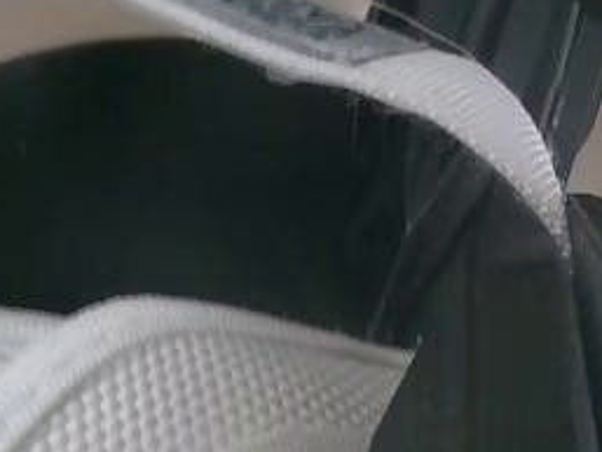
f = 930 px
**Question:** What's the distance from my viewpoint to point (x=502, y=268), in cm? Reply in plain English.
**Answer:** The camera sees point (x=502, y=268) at a depth of 7.2 centimeters.

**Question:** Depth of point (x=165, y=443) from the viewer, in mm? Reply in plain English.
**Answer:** Seen from the camera, point (x=165, y=443) lies at a depth of 84 millimeters.

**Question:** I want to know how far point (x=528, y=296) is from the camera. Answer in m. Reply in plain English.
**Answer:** The estimated depth of point (x=528, y=296) from the camera is 0.068 meters.

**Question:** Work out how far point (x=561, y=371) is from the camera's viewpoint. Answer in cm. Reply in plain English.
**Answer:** Along the camera's viewing axis, point (x=561, y=371) is 6.1 centimeters out.

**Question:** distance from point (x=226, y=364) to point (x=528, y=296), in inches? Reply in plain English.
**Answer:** Point (x=226, y=364) and point (x=528, y=296) sit about 1.2 inches from each other.

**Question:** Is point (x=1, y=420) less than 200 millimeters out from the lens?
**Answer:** yep

